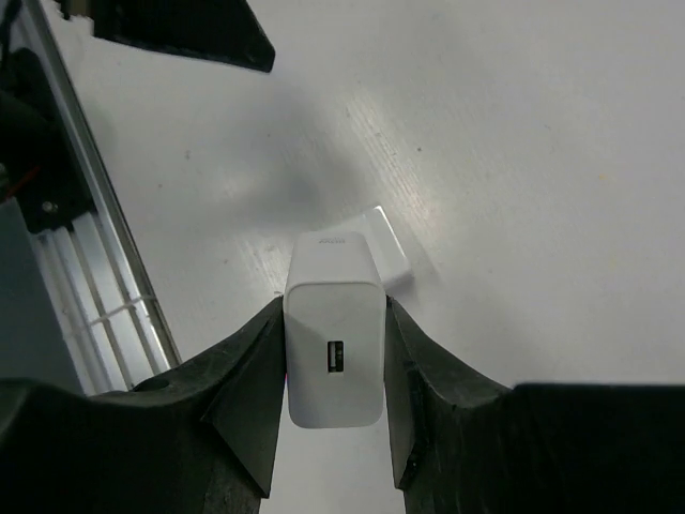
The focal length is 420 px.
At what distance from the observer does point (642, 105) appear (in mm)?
351

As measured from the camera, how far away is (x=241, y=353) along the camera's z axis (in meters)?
0.093

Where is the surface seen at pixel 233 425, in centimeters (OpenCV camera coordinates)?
(-2.2, 3.2, 7.9)

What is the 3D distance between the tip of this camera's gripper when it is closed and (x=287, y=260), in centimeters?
23.8

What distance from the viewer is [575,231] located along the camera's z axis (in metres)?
0.346

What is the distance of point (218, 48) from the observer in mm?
207

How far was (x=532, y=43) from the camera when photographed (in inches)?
14.64

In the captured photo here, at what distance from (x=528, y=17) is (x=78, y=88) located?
1.492ft

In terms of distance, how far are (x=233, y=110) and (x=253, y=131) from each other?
0.100ft

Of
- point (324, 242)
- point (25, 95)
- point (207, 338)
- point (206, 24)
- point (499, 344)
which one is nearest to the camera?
point (324, 242)

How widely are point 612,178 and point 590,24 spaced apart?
141 millimetres

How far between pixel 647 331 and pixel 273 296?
1.011 ft

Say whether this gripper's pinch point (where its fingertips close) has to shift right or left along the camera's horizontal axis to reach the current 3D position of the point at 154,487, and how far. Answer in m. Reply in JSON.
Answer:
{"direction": "left", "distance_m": 0.021}

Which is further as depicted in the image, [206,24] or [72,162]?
[72,162]

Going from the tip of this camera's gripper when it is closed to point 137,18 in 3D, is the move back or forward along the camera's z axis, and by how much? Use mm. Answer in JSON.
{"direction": "forward", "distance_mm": 36}

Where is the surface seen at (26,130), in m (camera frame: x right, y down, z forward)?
(-0.310, -0.119, 0.396)

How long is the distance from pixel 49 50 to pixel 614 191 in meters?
0.578

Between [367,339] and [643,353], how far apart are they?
0.993 ft

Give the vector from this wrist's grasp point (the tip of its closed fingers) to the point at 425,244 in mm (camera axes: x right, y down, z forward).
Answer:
(69, -27, 214)

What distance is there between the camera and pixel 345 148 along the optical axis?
38.6cm

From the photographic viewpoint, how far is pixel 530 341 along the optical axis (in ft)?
1.117

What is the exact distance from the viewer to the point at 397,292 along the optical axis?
0.362 meters

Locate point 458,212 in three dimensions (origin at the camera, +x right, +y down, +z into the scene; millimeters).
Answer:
(93, -36, 363)

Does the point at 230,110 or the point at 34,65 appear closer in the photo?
the point at 230,110

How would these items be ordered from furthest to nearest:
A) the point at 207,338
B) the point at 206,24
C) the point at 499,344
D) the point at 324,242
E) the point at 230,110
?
the point at 230,110, the point at 207,338, the point at 499,344, the point at 206,24, the point at 324,242

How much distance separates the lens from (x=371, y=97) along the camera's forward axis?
38.8 centimetres
